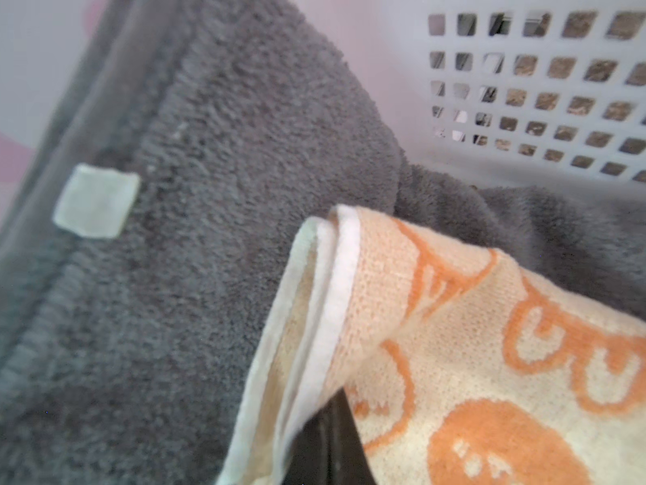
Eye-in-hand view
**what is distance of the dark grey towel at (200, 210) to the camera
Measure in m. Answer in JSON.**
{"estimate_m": 0.062}

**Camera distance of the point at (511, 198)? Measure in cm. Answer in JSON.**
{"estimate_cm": 11.7}

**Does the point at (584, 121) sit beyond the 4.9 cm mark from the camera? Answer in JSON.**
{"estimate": true}

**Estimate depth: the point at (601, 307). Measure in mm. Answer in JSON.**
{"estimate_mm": 87}

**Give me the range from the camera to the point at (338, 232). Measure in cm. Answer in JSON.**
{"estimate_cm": 7.2}

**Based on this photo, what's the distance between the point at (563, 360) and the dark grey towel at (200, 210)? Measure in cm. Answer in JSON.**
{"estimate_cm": 11.2}

